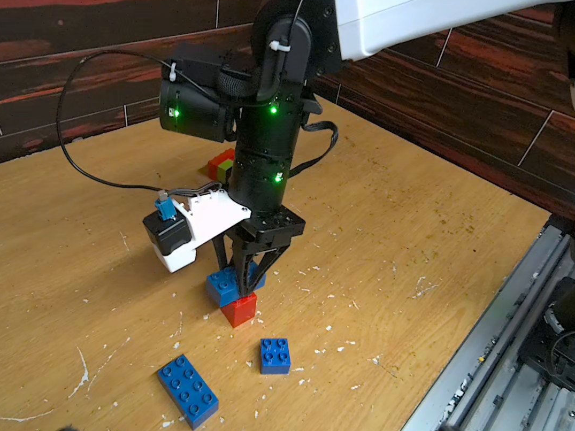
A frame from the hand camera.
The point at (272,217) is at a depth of 36.3 cm.
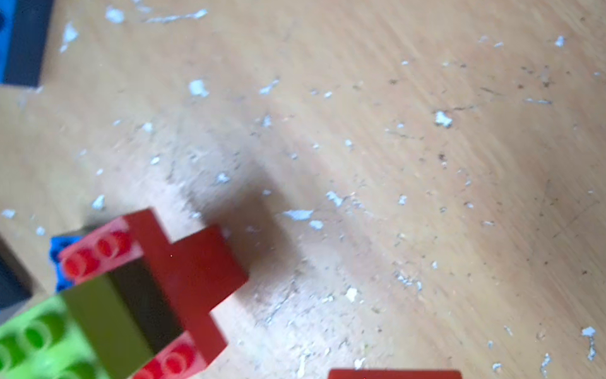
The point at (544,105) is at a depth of 17.3 cm.
